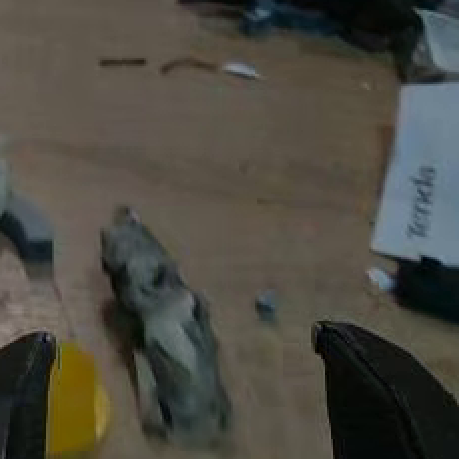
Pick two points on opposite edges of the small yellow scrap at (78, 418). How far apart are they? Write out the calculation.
Real span: about 3.0 cm
Edges: (77, 458), (80, 348)
Apparent span = sqrt((80 - 77)^2 + (458 - 348)^2) = 110 px
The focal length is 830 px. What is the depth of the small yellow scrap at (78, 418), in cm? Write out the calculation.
Depth = focal length * real span / apparent span = 830 * 3.0 / 110 = 22.6 cm
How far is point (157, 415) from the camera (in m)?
0.237
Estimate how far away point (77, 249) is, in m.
0.293
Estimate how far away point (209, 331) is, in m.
0.248
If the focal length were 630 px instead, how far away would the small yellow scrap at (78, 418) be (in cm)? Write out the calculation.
Depth = focal length * real span / apparent span = 630 * 3.0 / 110 = 17.2 cm
